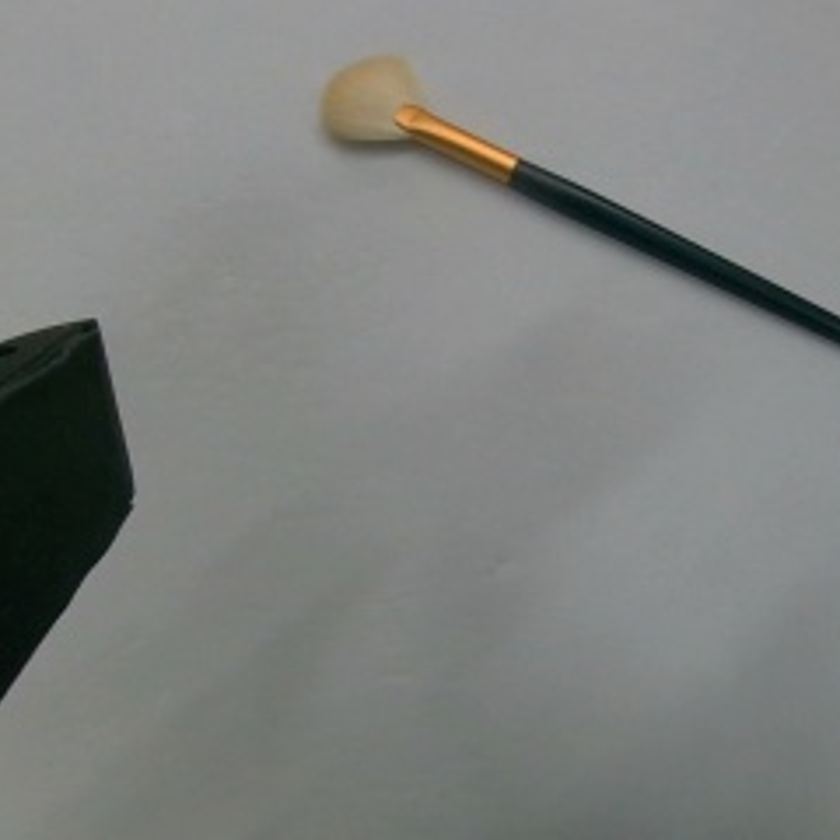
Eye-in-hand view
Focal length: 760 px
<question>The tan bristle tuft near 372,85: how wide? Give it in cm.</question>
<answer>Just about 2.7 centimeters.</answer>
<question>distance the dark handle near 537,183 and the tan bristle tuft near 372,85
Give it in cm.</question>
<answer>Just about 5.5 centimeters.</answer>
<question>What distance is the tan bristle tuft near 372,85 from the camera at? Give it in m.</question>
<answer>About 0.209 meters.</answer>
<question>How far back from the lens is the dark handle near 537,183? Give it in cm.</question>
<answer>19.9 centimeters.</answer>
